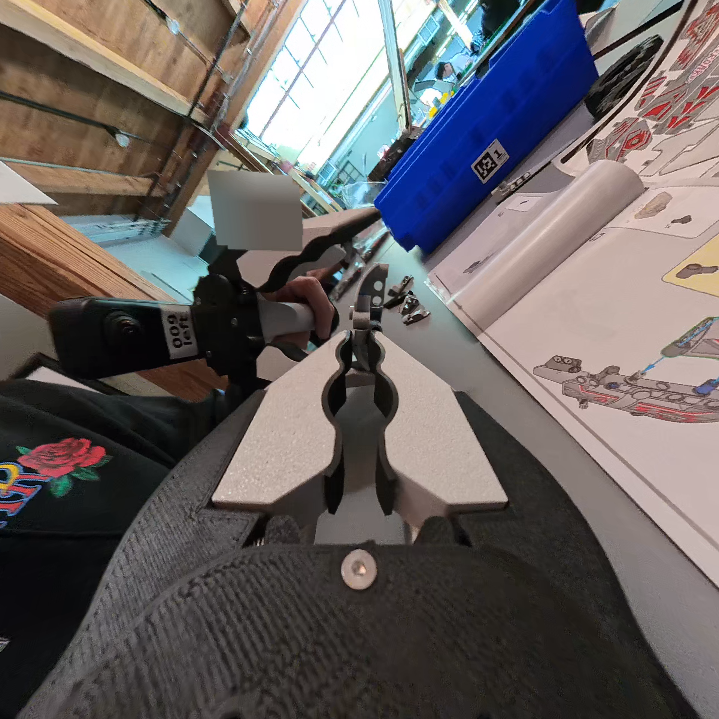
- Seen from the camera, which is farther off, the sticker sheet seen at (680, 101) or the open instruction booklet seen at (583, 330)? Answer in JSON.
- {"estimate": "sticker sheet"}
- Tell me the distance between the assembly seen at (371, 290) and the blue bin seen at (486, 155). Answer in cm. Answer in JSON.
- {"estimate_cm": 36.0}
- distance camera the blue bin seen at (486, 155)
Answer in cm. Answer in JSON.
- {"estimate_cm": 38.2}
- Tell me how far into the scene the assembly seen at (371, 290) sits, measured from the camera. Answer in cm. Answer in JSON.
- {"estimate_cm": 14.6}
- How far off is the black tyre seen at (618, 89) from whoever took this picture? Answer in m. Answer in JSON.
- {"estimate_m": 0.244}
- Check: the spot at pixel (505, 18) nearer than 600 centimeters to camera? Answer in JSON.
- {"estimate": true}
